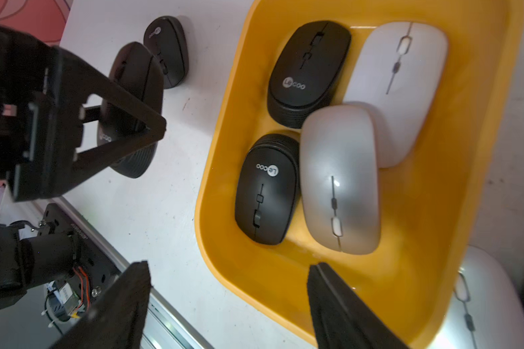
If you cut the photo in half but wanted to keep the white mouse at pixel <402, 86>, which half would you throw away, left or right?
left
Is the storage box at pixel <445, 212> farther from the right or left edge of the photo?
left
